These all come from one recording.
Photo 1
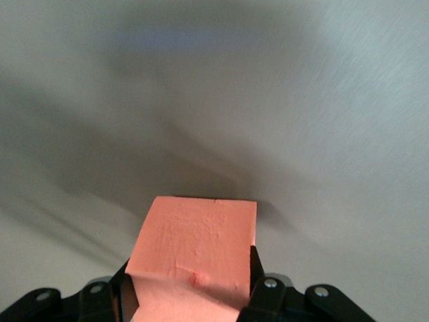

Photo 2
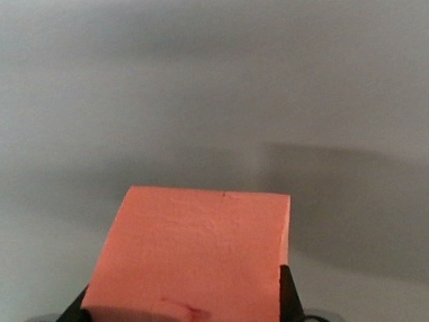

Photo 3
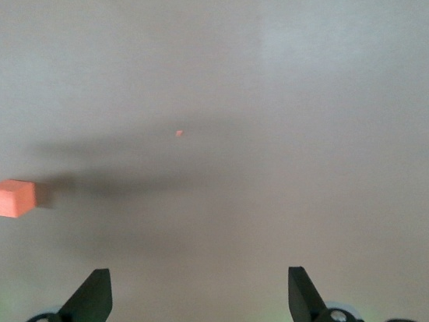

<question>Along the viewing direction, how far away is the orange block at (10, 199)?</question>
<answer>~616 mm</answer>
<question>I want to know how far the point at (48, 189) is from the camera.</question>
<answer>~687 mm</answer>
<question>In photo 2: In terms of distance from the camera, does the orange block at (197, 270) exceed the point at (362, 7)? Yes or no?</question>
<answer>No</answer>
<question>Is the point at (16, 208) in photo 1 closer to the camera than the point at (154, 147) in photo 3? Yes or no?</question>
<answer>Yes</answer>
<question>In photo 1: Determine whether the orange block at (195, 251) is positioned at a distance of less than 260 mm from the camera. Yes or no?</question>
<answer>Yes</answer>
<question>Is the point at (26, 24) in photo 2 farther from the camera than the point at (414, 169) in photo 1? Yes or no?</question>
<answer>Yes</answer>
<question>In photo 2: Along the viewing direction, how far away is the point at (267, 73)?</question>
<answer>~215 mm</answer>
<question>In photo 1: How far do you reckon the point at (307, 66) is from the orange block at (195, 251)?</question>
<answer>~112 mm</answer>
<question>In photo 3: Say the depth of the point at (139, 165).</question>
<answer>~646 mm</answer>
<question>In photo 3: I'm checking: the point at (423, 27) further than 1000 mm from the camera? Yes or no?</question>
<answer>No</answer>
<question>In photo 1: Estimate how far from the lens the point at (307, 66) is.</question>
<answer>~143 mm</answer>
